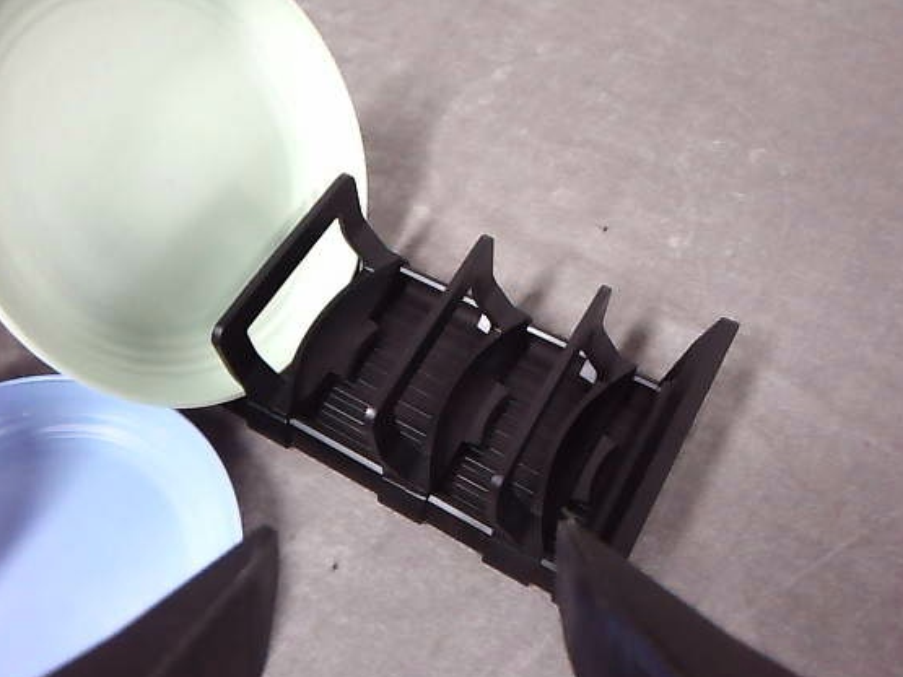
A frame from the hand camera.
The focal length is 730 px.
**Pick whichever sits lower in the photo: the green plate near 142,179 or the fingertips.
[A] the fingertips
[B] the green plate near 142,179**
[A] the fingertips

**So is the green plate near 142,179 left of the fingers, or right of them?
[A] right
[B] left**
[B] left

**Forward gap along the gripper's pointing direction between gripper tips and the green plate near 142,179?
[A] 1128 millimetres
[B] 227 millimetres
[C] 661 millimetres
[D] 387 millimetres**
[B] 227 millimetres

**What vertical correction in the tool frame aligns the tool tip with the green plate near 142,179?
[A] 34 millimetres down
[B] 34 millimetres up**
[B] 34 millimetres up

